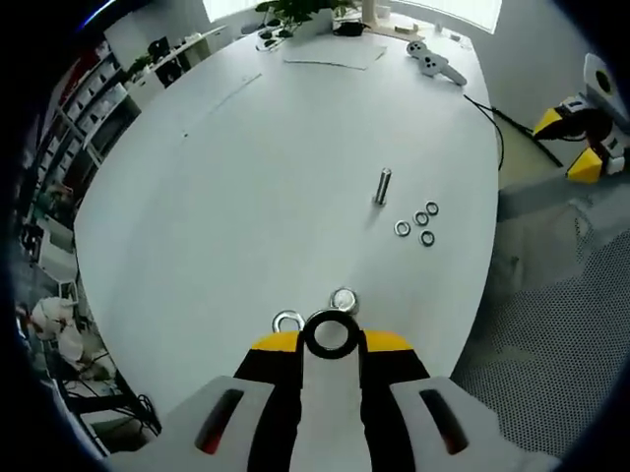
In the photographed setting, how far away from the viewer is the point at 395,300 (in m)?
0.205

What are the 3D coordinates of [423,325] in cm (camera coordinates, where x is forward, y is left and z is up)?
(19.3, -10.2, -9.4)

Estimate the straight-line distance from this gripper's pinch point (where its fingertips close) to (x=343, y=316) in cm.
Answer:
1.2

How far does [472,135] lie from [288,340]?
0.421 m

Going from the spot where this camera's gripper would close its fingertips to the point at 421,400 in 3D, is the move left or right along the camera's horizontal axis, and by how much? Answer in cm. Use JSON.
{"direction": "right", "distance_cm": 3.1}

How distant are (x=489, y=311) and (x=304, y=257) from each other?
241 millimetres

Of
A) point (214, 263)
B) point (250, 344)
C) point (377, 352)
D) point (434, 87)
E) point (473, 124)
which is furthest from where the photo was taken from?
point (434, 87)

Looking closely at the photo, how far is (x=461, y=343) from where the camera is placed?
18.0 centimetres

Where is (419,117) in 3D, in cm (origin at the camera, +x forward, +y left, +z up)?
(29.7, -16.1, 21.4)

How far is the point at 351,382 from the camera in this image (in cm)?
17.9

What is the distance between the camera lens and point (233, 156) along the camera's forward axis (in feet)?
0.952

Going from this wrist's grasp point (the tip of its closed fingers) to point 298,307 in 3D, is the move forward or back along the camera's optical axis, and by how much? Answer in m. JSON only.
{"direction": "forward", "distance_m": 0.086}

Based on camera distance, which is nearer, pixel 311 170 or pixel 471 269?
pixel 471 269

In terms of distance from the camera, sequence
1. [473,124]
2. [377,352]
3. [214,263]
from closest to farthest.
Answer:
[377,352] < [214,263] < [473,124]

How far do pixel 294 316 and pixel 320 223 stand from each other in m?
0.107

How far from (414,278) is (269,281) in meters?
0.160

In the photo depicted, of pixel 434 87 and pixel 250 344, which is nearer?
pixel 250 344

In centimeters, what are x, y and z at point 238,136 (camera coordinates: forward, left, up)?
(30.8, 15.6, 17.9)

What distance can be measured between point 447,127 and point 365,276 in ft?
0.995

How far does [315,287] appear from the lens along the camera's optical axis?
0.216m

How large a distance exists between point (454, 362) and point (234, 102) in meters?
0.592

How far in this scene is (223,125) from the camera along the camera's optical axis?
0.326 meters

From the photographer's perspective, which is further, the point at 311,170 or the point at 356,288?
the point at 311,170

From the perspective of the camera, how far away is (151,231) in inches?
10.22

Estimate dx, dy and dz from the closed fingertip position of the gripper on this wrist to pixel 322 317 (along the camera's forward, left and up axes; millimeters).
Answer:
(2, 1, 1)

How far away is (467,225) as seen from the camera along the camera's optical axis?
226 mm

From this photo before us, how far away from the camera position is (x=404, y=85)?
340 mm
